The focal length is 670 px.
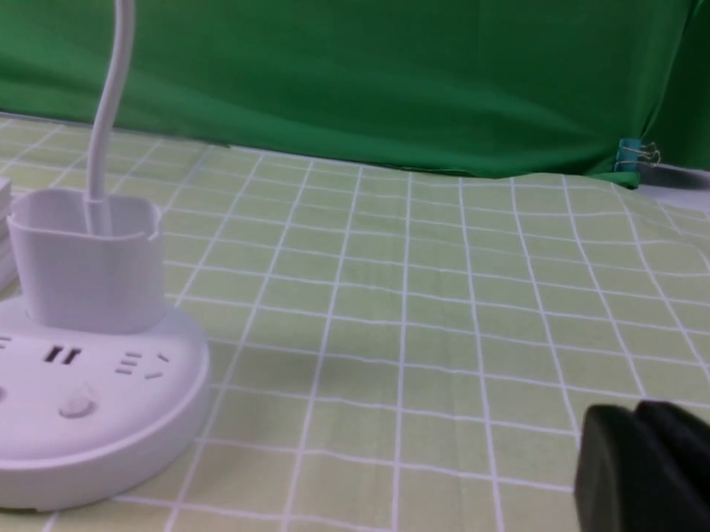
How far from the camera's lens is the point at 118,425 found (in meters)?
0.294

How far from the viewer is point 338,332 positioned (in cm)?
41.3

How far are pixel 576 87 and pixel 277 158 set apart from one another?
28.1 centimetres

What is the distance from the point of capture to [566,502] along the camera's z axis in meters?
0.310

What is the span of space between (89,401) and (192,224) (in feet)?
0.771

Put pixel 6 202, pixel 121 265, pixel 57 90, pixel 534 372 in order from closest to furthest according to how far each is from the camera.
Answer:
pixel 121 265, pixel 534 372, pixel 6 202, pixel 57 90

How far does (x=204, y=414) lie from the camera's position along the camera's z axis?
0.341 metres

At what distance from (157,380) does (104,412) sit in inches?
1.10

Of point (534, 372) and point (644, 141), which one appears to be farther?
point (644, 141)

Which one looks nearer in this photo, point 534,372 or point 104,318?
point 104,318

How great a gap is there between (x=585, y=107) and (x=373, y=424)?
0.402 metres

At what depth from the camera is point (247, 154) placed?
63.6 cm

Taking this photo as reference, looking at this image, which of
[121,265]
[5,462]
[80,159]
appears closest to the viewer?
[5,462]

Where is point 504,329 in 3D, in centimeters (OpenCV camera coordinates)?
(9.7, 4.1, 43.2)

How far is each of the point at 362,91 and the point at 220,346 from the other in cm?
31.9

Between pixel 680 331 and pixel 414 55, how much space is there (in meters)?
0.323

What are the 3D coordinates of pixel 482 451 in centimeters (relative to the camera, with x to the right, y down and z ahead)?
(6.4, 9.4, 33.5)

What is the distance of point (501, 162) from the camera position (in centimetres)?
64.3

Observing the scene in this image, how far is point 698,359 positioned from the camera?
42.1 centimetres

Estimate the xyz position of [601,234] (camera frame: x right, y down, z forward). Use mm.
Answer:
(208, -27, 559)

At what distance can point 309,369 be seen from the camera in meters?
0.380

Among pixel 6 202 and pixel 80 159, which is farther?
pixel 80 159

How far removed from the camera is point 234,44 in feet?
1.999
